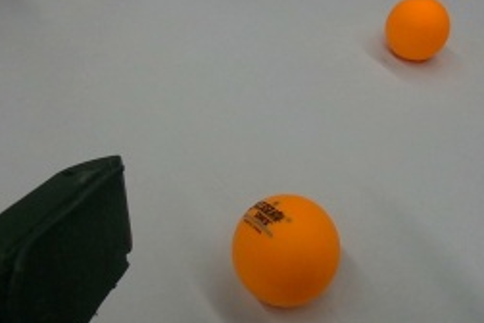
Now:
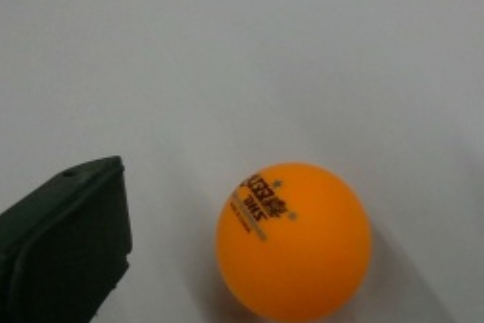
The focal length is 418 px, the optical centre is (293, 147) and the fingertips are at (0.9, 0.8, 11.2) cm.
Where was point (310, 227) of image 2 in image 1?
[301, 226]
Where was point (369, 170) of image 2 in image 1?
[333, 208]
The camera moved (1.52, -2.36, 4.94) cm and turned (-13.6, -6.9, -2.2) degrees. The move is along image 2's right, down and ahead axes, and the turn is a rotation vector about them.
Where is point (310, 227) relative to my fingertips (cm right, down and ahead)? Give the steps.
Same point in image 1: (301, 226)
Lens distortion: small
Without the rotation = (301, 226) rotated by (13.6, 6.9, 2.2) degrees = (350, 127)
Shift in y = 127 − 227 = -100 px
Pixels from centre = 127 − 147 = -20 px
Depth = (focal length × move down − pixels from centre × move ahead) / shift = (418 × (-2.36) − (-20) × 4.94) / (-100) = (-986.48 − (-98.8)) / (-100) = -887.68 / (-100) = 8.9 cm
Right of the camera = (x − centre x) × depth / focal length = (310 − 293) × 8.9 / 418 = 0.4 cm
Down from the camera = (y − centre y) × depth / focal length = (227 − 147) × 8.9 / 418 = 1.7 cm
From the fingertips = (right, down, depth) − fingertips = (0.4, 1.7, 8.9) − (0.9, 0.8, 11.2) = (-0.5, 0.9, -2.3) cm
Would the fingertips close on that exact spot? maybe
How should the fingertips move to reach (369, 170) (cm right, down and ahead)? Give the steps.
Same point in image 1: (333, 208)
Lens distortion: small
Without the rotation = (333, 208) rotated by (13.6, 6.9, 2.2) degrees = (384, 111)
Shift in y = 111 − 170 = -59 px
Pixels from centre = 111 − 147 = -36 px
Depth = (focal length × move down − pixels from centre × move ahead) / shift = (418 × (-2.36) − (-36) × 4.94) / (-59) = (-986.48 − (-177.84)) / (-59) = -808.64 / (-59) = 13.7 cm
Right of the camera = (x − centre x) × depth / focal length = (369 − 293) × 13.7 / 418 = 2.5 cm
Down from the camera = (y − centre y) × depth / focal length = (170 − 147) × 13.7 / 418 = 0.8 cm
From the fingertips = (right, down, depth) − fingertips = (2.5, 0.8, 13.7) − (0.9, 0.8, 11.2) = (1.6, 0.0, 2.5) cm
Would the fingertips close on that exact spot? no
